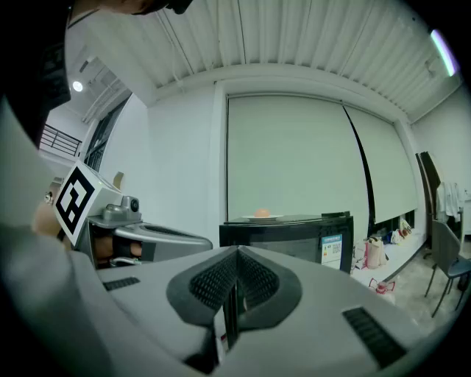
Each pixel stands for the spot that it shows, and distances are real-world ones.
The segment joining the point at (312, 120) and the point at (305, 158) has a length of 57.1 cm.
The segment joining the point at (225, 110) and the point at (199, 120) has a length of 33.7 cm.
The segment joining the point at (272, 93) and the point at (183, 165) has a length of 143.3 cm.
